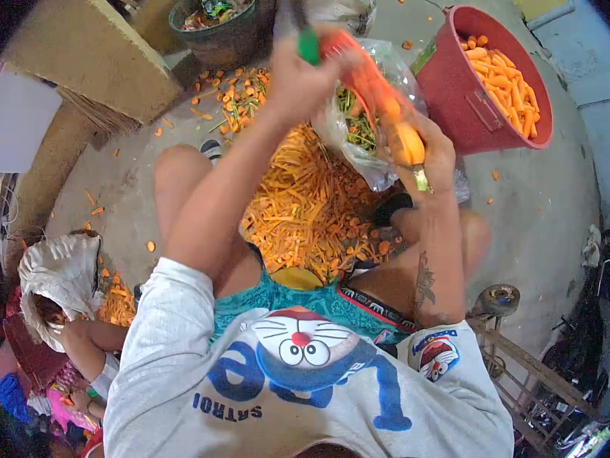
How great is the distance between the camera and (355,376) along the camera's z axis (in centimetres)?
22.2

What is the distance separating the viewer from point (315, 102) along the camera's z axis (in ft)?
0.693

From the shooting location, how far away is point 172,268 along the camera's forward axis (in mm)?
241

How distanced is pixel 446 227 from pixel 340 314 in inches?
10.47

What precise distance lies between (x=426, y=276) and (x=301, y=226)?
21.86 inches

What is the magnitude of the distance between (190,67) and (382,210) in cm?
98.7

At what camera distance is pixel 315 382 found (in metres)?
0.226

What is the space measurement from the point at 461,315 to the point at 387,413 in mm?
205

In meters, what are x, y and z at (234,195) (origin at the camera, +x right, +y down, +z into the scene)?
(-0.078, -0.038, 0.250)

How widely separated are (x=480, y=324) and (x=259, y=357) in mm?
1069

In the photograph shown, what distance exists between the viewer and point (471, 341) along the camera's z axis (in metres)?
0.259

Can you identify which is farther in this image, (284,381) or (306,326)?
(306,326)

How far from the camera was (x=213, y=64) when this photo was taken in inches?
28.61

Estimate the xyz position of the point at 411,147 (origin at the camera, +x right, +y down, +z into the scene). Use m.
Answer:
(0.112, -0.086, 0.220)

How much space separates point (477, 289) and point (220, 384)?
124.5 cm

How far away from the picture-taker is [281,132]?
237 mm

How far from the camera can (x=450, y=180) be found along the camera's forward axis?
22.5 cm

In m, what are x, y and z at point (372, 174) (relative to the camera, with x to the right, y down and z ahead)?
(0.162, -0.134, 0.544)

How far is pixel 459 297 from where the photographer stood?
0.280 m
